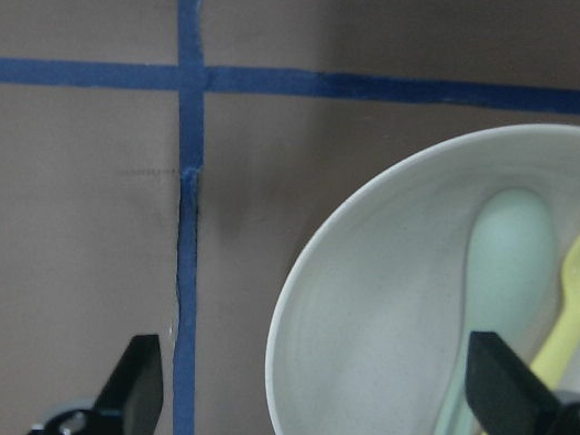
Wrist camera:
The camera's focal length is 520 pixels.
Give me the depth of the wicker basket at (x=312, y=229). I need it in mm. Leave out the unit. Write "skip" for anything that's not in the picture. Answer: skip
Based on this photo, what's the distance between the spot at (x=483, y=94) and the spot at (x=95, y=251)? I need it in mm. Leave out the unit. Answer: 176
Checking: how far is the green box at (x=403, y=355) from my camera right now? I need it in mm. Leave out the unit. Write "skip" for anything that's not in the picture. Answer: skip
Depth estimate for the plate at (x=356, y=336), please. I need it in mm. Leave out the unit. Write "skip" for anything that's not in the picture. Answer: 238
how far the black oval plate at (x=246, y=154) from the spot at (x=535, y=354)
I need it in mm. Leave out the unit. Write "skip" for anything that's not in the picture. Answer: skip
